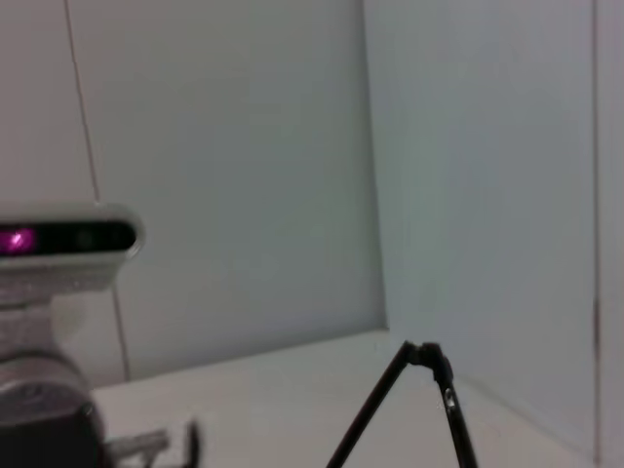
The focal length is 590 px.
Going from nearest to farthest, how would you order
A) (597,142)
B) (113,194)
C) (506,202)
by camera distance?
(597,142) < (506,202) < (113,194)

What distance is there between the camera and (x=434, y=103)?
0.662 meters

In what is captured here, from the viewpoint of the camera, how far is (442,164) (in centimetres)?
66.7

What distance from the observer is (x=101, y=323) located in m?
0.733

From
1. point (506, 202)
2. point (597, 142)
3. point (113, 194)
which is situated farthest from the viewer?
point (113, 194)

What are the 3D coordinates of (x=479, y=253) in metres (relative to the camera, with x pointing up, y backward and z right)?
(-0.019, -0.628, 0.170)

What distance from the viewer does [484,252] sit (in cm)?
62.0

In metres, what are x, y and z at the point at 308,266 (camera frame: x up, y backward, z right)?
(-0.043, -0.825, -0.014)

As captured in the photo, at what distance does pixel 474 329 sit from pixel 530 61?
0.296 m

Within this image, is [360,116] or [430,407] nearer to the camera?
[430,407]

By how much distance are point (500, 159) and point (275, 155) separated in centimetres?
31.6

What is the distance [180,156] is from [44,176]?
155mm

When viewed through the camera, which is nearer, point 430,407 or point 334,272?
point 430,407

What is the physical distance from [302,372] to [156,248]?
24.5cm

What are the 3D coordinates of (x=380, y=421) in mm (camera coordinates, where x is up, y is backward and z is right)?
(-195, -623, 65)

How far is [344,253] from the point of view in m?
0.842

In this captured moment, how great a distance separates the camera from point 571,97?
0.473m

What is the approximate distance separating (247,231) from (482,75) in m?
0.360

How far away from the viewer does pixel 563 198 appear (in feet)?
1.640

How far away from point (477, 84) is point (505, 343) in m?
0.264

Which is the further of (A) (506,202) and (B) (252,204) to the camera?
(B) (252,204)

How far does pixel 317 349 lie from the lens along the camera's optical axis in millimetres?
833

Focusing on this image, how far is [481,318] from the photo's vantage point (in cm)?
64.6
